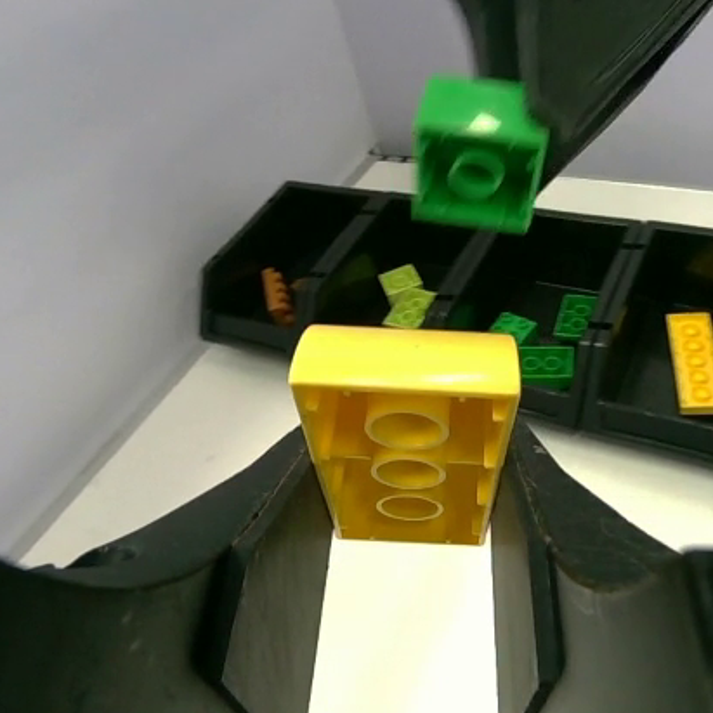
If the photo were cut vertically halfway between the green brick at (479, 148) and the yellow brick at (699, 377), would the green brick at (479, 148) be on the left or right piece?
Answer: Left.
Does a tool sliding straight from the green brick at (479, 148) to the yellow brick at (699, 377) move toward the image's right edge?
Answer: Yes.
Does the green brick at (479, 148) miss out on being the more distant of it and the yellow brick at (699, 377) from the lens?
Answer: Yes.
